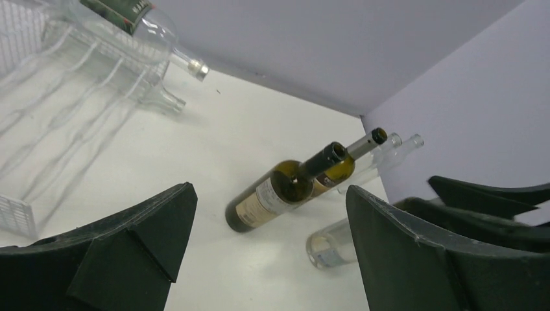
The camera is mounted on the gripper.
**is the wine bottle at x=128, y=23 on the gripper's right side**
no

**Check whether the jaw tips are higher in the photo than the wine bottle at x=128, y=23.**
no

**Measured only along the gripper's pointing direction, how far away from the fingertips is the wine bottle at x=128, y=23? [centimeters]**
33.5 cm

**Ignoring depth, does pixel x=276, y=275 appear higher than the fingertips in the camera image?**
no

